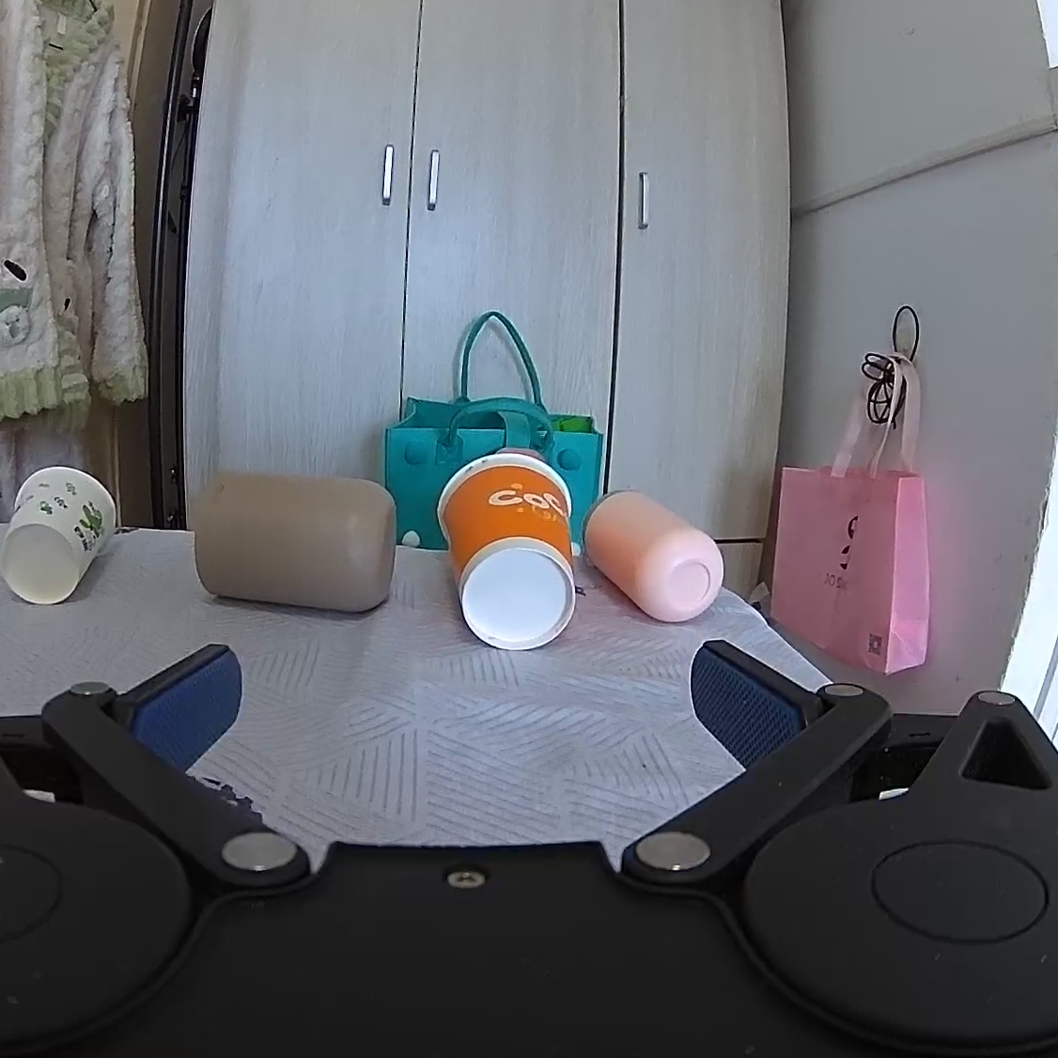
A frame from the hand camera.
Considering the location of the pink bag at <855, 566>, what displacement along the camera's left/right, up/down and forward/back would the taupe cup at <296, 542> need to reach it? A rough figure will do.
0.63 m to the right / 0.08 m down / 0.49 m forward

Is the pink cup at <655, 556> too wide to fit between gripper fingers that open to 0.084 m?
no

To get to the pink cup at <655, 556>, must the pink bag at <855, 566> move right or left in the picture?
left

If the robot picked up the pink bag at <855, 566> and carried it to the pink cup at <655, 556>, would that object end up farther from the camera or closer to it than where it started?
closer

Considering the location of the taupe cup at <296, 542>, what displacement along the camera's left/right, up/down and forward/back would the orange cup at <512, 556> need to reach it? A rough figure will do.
0.11 m to the left / 0.01 m up / 0.02 m forward

